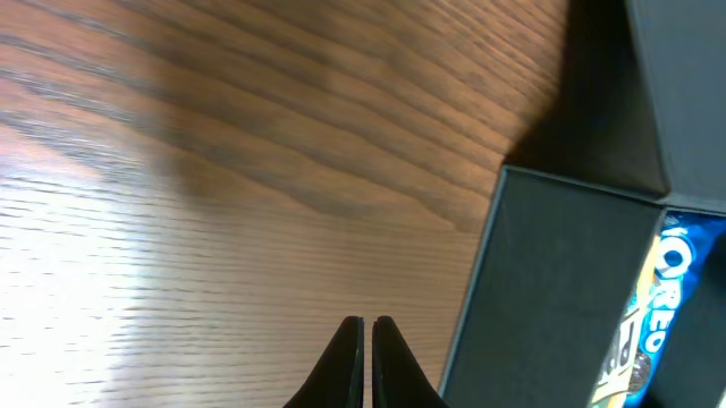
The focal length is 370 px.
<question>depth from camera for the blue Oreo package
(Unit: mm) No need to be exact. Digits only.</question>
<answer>260</answer>
